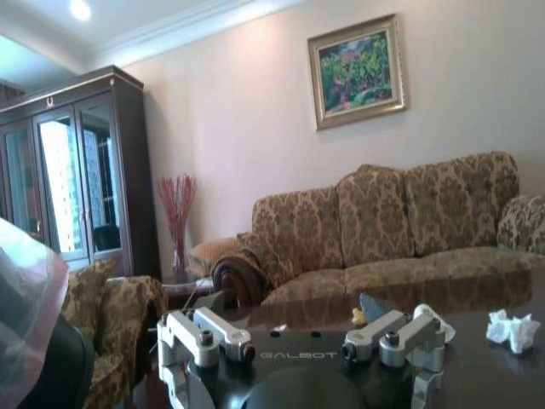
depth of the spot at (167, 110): 293 cm
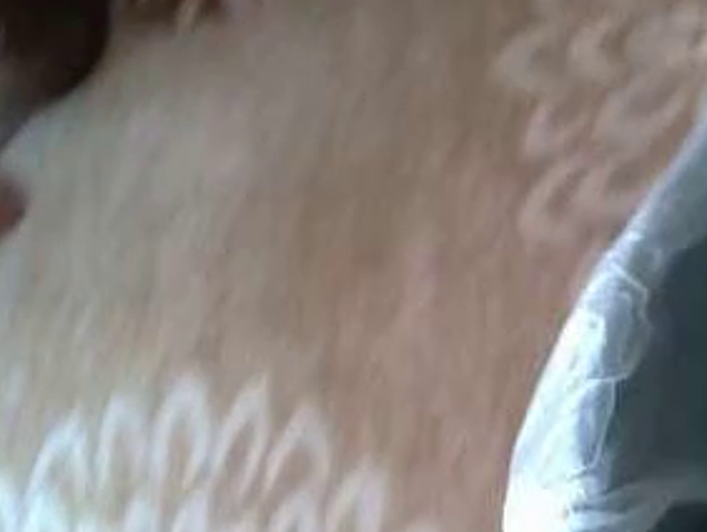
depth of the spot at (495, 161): 55 cm
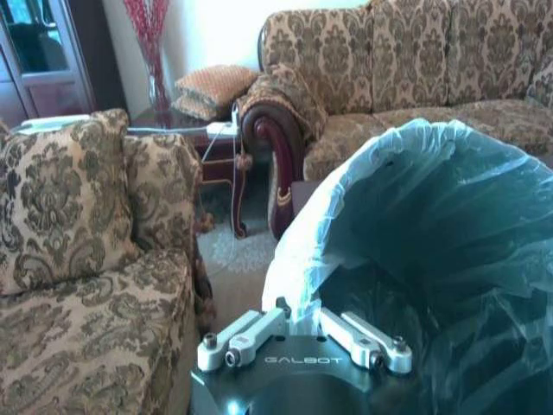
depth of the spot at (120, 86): 219 cm
